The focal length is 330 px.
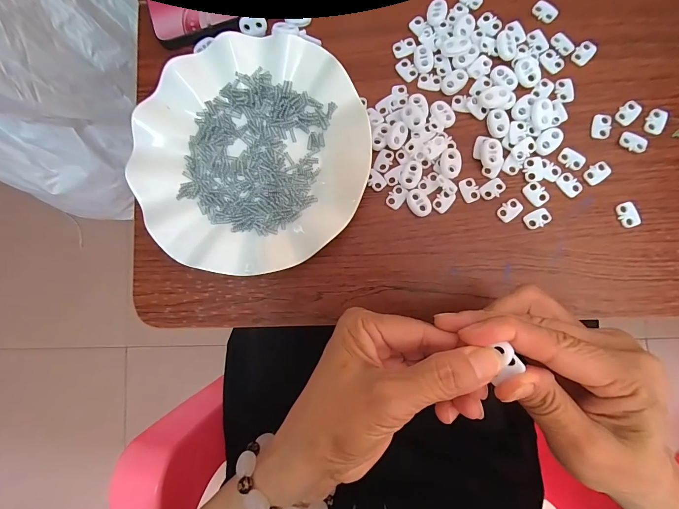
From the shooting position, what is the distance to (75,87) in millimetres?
487

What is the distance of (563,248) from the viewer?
0.837 feet

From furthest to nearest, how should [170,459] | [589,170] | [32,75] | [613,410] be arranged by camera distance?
1. [32,75]
2. [170,459]
3. [589,170]
4. [613,410]

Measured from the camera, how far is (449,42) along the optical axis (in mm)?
264

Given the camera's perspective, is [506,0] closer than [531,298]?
No

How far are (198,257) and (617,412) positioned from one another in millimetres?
269

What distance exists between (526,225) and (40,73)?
24.00 inches

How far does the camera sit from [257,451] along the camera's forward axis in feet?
0.648

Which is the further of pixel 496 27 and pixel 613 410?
pixel 496 27

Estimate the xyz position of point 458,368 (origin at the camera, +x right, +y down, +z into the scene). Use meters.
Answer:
(0.057, 0.055, 0.162)

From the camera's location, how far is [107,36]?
483 millimetres

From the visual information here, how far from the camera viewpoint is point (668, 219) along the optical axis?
249 millimetres

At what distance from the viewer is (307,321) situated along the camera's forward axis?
10.50 inches

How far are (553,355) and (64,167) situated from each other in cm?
72.7

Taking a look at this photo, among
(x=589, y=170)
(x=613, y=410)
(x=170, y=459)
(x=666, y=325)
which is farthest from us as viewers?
(x=666, y=325)

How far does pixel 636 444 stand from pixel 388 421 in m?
0.119

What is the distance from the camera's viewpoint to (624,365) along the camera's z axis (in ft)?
0.513

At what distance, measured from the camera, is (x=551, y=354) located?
16.2 cm

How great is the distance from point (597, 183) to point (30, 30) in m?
0.649

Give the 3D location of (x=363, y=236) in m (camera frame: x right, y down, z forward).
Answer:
(0.019, -0.015, 0.269)

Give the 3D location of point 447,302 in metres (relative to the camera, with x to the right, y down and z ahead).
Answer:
(0.084, 0.037, 0.263)

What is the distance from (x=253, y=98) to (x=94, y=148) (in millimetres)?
429
